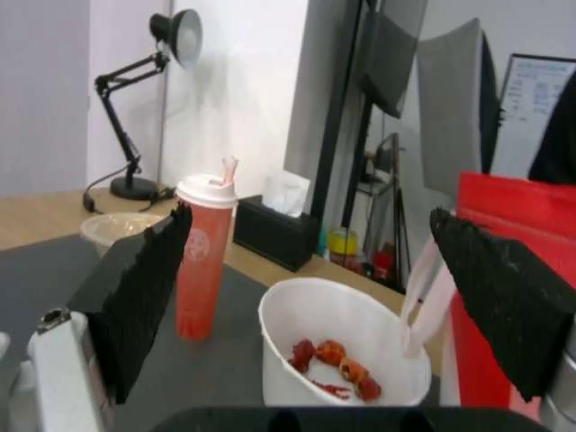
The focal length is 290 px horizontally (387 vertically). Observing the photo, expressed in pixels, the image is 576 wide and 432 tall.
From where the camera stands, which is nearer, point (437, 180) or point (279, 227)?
point (279, 227)

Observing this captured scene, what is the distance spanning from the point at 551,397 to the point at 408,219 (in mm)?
3265

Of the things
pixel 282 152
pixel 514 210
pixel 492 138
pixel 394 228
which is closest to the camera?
pixel 514 210

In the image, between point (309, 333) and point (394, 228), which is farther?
point (394, 228)

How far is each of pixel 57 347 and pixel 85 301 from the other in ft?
0.038

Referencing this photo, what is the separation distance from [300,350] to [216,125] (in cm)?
74.8

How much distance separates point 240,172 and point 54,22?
83.4 cm

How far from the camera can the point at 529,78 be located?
235.1 cm

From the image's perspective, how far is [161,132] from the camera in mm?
1134

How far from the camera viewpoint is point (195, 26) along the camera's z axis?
0.867 meters

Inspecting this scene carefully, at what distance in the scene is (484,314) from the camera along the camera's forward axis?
9.3cm

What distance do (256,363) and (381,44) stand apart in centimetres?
70.4

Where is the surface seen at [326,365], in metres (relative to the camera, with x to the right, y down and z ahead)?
(0.061, 0.188, 0.483)

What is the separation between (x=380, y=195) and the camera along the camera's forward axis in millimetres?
2257

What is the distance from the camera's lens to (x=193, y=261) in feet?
1.390

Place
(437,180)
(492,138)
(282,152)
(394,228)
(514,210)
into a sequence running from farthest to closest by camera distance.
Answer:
(394,228), (437,180), (492,138), (282,152), (514,210)

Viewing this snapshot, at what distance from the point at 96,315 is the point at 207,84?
1.060 meters

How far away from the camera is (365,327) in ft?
1.600

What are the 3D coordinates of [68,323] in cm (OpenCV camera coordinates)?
(-5.1, 1.9, 6.6)

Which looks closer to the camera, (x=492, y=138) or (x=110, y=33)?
(x=110, y=33)

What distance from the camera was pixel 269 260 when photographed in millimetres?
786

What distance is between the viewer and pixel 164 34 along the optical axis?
0.854 meters

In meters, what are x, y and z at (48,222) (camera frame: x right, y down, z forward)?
(-0.565, 0.013, 0.672)
